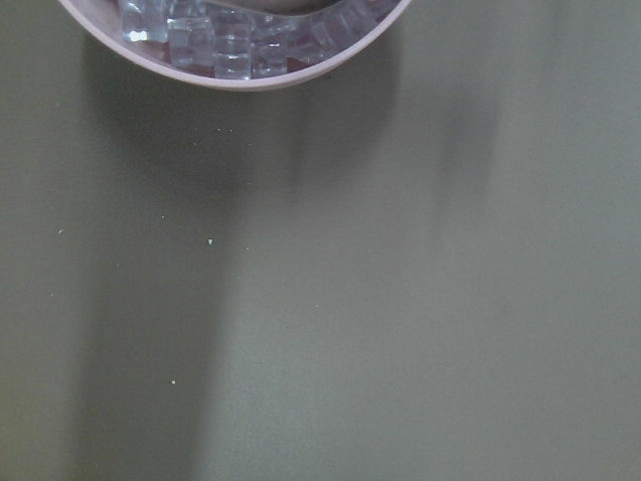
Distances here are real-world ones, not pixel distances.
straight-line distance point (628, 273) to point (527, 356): 0.091 meters.
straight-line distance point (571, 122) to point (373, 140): 0.134 meters.
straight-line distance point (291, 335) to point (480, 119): 0.194 meters.
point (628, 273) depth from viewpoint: 0.321 meters.
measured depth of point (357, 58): 0.306 meters.
